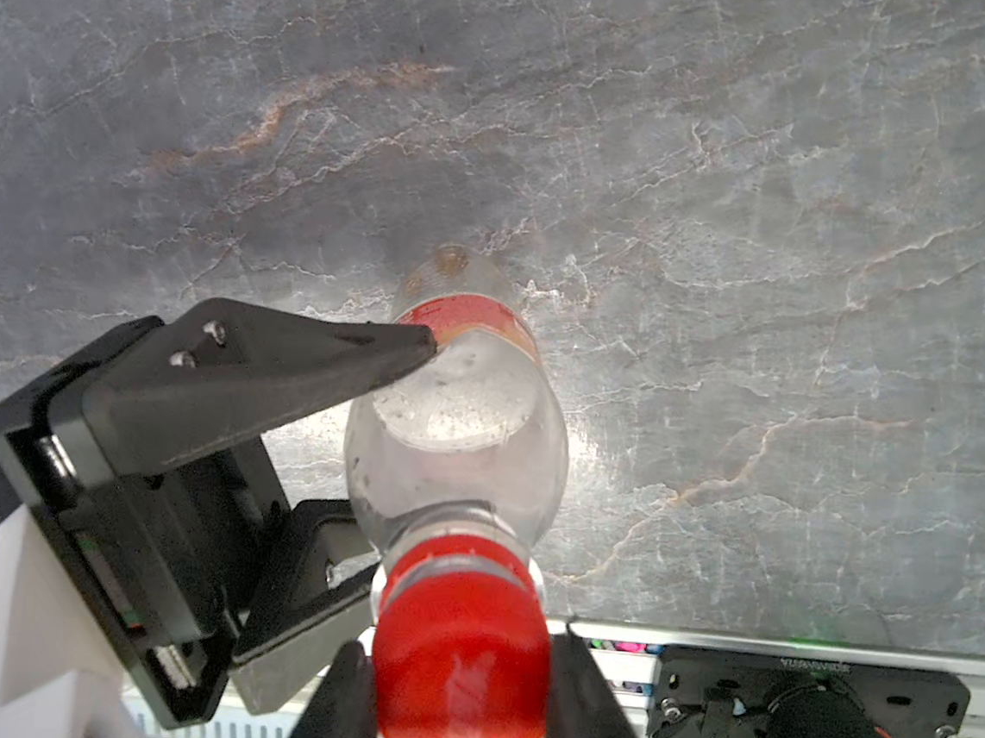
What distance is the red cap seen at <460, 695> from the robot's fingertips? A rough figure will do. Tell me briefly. Close to 11 mm.
